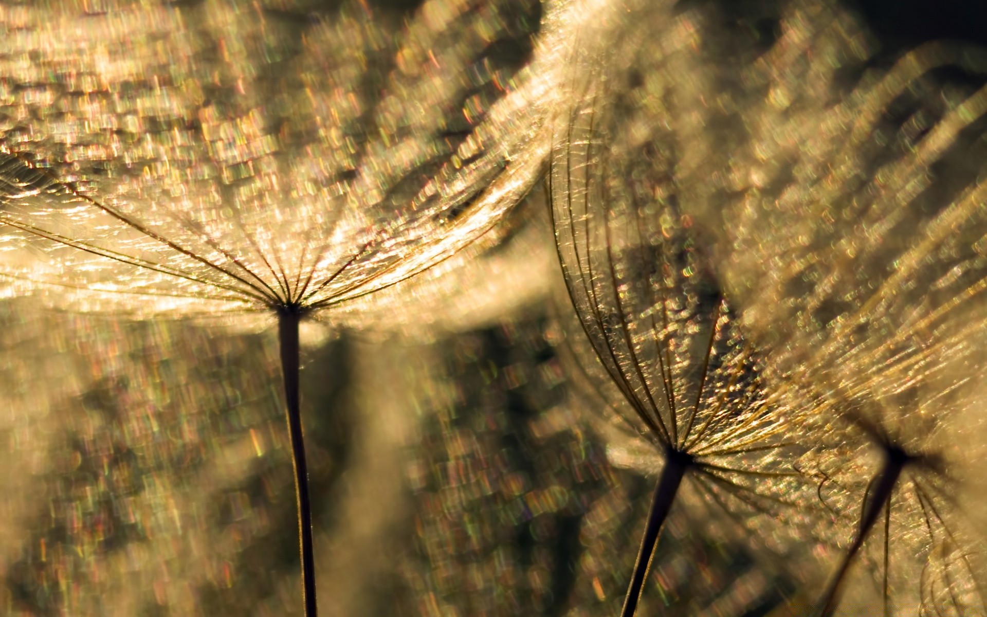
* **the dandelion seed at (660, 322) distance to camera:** 0.043 m
